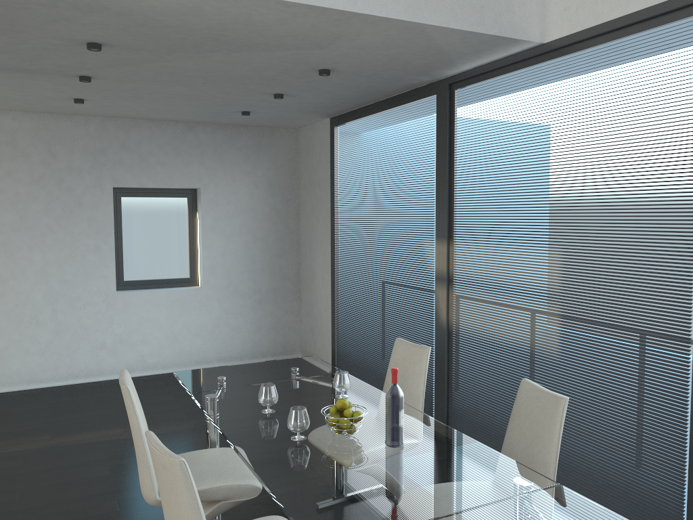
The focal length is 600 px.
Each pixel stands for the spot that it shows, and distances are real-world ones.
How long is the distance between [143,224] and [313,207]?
1.86 meters

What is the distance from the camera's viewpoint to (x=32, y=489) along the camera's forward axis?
12.3 ft

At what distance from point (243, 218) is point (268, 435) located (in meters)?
4.43

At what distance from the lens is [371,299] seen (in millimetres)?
5581

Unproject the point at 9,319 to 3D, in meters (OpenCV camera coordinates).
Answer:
(-3.27, 0.57, 5.82)

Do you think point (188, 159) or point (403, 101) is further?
point (188, 159)

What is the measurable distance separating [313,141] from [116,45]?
10.6 feet

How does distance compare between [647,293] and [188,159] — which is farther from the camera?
[188,159]

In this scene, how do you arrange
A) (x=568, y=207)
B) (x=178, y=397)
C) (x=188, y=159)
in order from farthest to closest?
(x=188, y=159), (x=178, y=397), (x=568, y=207)

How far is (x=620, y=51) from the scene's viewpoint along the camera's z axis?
311 centimetres

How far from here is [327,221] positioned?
6.35 meters

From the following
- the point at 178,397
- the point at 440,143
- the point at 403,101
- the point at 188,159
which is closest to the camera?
the point at 440,143

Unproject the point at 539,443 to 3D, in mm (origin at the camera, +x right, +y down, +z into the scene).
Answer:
(789, 750, 2459)

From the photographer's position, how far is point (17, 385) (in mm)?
5891

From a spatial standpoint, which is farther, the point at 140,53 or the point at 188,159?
the point at 188,159

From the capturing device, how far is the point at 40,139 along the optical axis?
584cm

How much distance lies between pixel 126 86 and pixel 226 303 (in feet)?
9.28

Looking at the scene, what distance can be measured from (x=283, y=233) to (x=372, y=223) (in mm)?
1795

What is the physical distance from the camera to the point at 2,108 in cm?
559

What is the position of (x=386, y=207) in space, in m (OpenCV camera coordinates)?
(0.35, -0.46, 5.28)

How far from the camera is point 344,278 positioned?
19.9 feet

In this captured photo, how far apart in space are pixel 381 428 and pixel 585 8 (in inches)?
97.4

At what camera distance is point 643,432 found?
3034 millimetres
